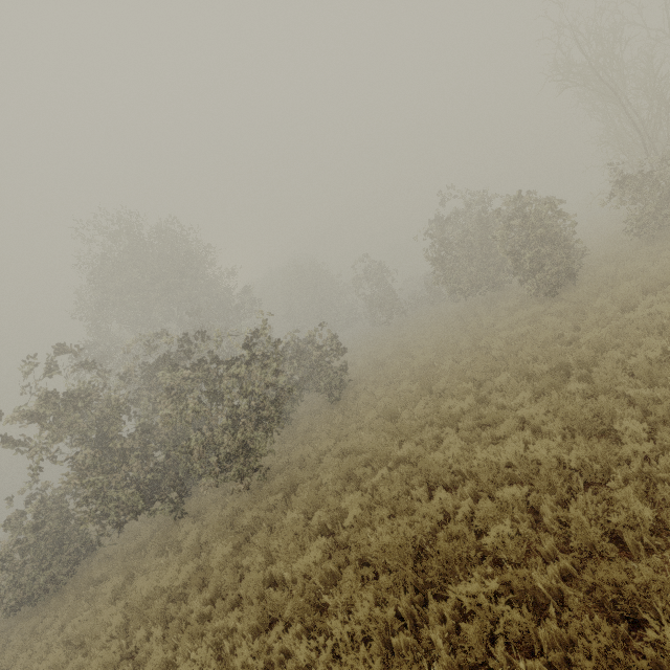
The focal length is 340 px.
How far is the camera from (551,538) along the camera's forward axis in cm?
459

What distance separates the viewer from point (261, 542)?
301 inches

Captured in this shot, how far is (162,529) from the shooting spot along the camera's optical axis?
40.5 ft

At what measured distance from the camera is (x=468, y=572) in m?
4.77

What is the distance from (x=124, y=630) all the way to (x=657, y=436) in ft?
39.1

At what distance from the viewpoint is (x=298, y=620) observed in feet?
18.0

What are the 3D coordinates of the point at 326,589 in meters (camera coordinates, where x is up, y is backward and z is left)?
(-4.60, -6.04, 0.16)

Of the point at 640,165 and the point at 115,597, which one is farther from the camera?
the point at 640,165

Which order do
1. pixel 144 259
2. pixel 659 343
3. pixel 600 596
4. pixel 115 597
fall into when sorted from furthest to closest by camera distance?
pixel 144 259 > pixel 115 597 > pixel 659 343 > pixel 600 596

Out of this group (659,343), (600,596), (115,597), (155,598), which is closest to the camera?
(600,596)

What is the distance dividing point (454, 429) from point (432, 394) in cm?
246

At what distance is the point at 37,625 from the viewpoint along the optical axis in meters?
10.1

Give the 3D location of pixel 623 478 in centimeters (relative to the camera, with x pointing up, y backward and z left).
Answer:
(-213, -495, -426)

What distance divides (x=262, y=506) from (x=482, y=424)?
256 inches

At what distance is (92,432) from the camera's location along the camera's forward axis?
11469 millimetres

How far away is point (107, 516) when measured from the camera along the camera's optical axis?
11625 millimetres

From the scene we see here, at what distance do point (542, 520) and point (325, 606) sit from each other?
391 centimetres

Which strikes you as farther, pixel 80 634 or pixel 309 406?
pixel 309 406

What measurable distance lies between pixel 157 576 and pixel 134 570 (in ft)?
7.62

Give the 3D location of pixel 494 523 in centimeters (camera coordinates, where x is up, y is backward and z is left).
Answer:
(-298, -528, -251)

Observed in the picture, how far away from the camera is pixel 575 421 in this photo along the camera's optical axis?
643 cm

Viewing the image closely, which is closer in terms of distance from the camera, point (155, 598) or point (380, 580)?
point (380, 580)
